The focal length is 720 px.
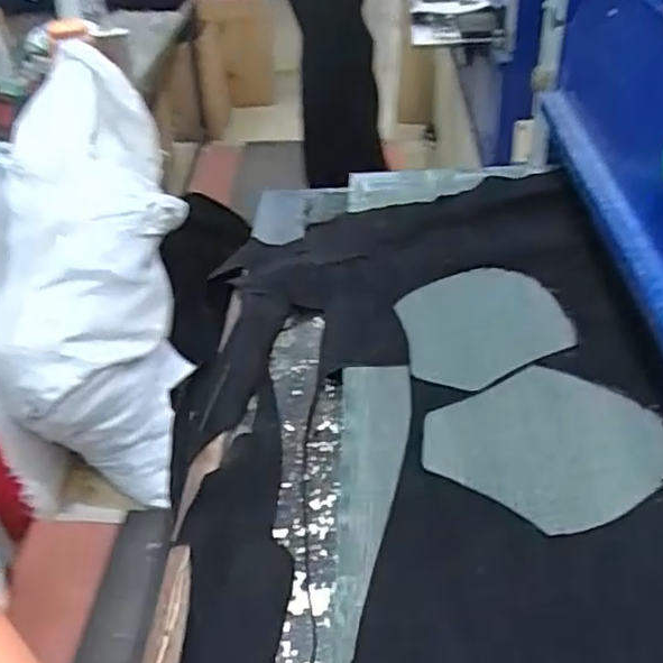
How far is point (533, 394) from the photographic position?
2.332 ft

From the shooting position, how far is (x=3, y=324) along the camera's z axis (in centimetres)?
157.4

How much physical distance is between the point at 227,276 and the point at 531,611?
565 mm

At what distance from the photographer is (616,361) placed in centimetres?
70.0

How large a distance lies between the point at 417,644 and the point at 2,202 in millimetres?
1347

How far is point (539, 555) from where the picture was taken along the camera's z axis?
0.555 m

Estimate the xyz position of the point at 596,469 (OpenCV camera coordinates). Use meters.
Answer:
(0.235, 0.122, 0.631)

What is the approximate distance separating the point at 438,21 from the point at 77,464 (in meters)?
1.564

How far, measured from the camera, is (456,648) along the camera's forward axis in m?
0.493

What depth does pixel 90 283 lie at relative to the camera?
155.2cm

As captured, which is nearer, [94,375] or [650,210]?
[650,210]

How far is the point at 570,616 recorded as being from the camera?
0.500 metres

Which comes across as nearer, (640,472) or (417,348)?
(640,472)

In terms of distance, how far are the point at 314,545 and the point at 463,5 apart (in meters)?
1.496

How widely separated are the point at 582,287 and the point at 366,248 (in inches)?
11.10

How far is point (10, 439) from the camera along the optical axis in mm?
1752

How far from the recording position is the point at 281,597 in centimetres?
58.7

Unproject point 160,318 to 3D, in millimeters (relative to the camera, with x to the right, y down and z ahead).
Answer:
(-410, -32, 1746)

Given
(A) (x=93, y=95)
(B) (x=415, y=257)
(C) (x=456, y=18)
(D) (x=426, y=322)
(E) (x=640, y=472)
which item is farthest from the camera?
(A) (x=93, y=95)

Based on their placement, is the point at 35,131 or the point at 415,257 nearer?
the point at 415,257

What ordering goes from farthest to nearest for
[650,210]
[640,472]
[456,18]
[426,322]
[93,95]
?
[93,95] > [456,18] > [426,322] > [650,210] > [640,472]

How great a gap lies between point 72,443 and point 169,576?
143.3 centimetres

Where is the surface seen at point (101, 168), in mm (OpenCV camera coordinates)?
(-536, -379, 1694)
